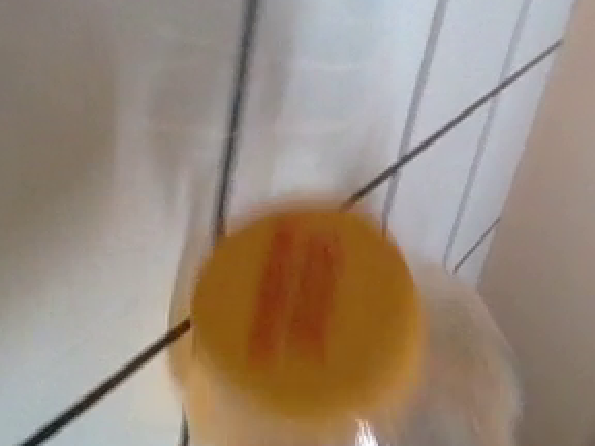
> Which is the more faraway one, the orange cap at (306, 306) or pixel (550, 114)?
Pixel (550, 114) is farther.
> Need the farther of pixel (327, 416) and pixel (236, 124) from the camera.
Pixel (236, 124) is further away.
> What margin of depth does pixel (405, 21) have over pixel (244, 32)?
Pixel (405, 21) sits 7 centimeters further back.
